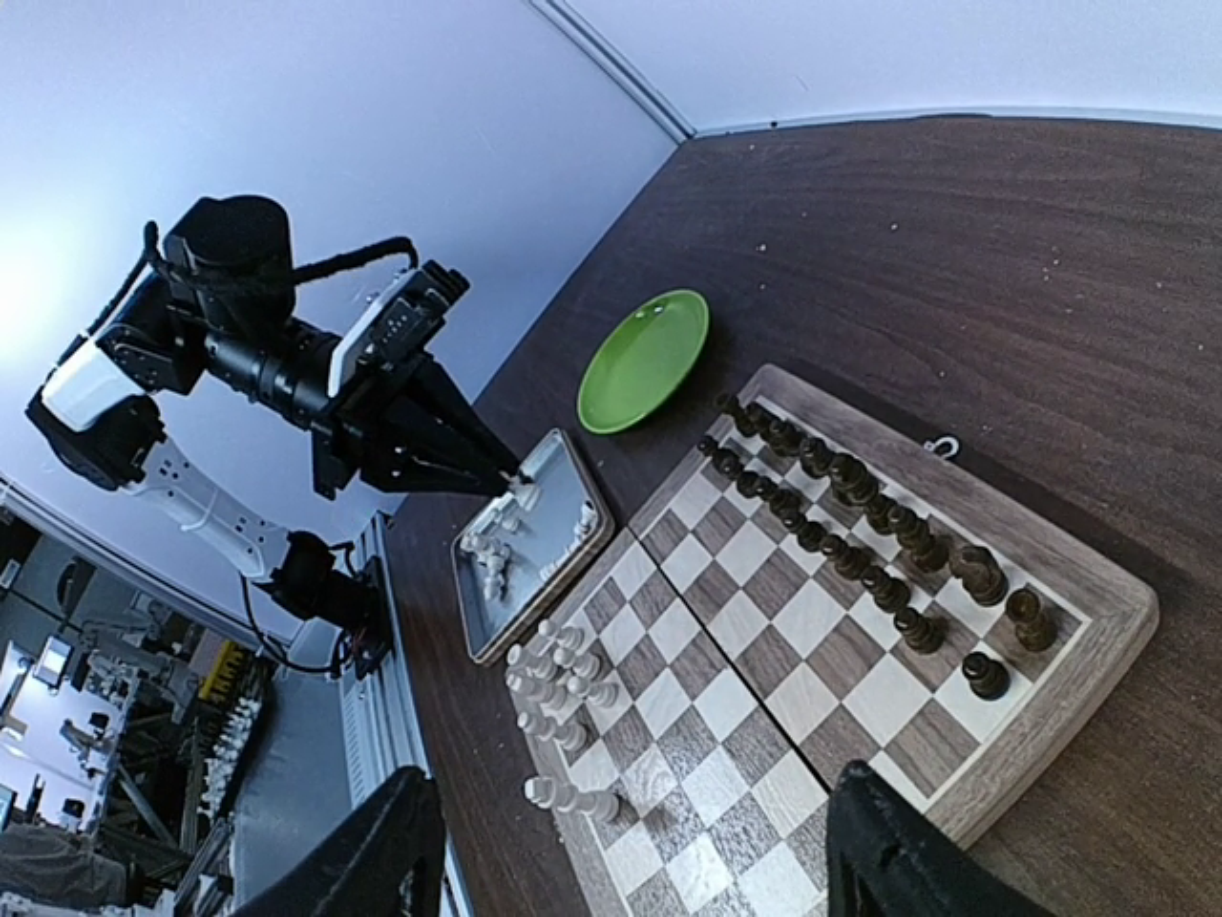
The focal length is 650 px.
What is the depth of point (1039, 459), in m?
0.267
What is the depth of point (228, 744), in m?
0.871
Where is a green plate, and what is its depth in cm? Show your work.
Location: (638, 367)
Edges: (583, 422), (704, 300)
Size in pixels = √((704 - 583)² + (422 - 300)²) = 172 px
Physical size ≈ 15.1 cm
Depth = focal length · physical size / size in pixels = 650 · 15.1 / 172 = 57.1 cm
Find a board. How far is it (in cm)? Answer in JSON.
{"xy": [825, 669], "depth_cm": 27.2}
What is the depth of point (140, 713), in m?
3.026
